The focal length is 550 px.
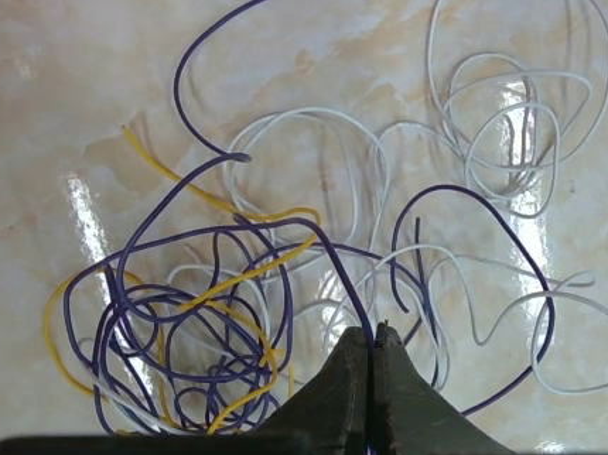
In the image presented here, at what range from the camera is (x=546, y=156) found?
9.59 inches

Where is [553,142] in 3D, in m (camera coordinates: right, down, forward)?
(0.113, -0.039, 0.243)

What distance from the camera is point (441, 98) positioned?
23.9 centimetres

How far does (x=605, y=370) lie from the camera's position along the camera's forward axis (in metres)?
0.263

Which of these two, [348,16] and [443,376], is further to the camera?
[443,376]

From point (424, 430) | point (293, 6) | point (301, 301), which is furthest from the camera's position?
point (301, 301)

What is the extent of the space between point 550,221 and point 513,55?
0.077m

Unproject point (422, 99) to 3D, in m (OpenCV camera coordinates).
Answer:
(0.051, -0.055, 0.239)

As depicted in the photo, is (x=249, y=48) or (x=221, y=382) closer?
(x=249, y=48)

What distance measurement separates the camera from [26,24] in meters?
0.234

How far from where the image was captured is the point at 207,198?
0.808 ft

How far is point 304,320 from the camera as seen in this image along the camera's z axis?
0.257 metres

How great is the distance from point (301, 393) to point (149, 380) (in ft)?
0.606

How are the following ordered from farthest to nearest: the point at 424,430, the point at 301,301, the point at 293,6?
the point at 301,301 > the point at 293,6 > the point at 424,430

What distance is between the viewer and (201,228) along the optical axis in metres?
0.249

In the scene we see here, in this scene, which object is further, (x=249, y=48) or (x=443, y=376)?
(x=443, y=376)

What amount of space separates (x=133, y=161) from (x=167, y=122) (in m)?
0.022

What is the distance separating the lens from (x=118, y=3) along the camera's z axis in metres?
0.232

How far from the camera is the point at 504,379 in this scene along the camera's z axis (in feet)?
0.864

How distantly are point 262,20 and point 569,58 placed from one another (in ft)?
0.436

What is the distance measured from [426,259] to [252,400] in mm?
106

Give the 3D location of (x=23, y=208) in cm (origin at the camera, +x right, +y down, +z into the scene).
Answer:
(-11.7, -0.7, 24.7)

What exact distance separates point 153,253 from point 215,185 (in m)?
0.041
